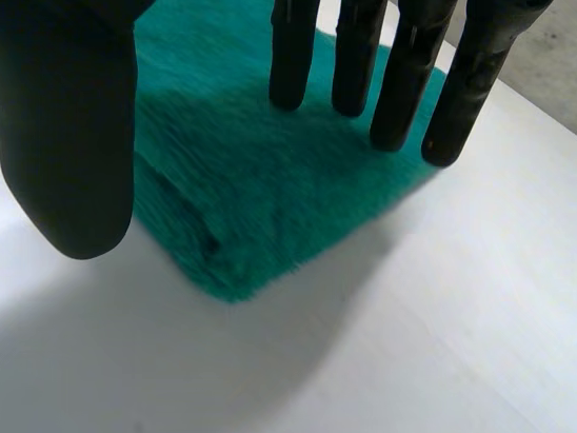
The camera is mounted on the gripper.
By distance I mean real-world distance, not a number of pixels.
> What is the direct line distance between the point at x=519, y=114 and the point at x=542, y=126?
0.034m or so.
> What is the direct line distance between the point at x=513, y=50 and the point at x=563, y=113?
0.110m or so.
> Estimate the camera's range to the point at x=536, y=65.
About 0.558m.
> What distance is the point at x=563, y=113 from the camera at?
0.559m, roughly.
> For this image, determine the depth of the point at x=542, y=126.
Maybe 0.497m.
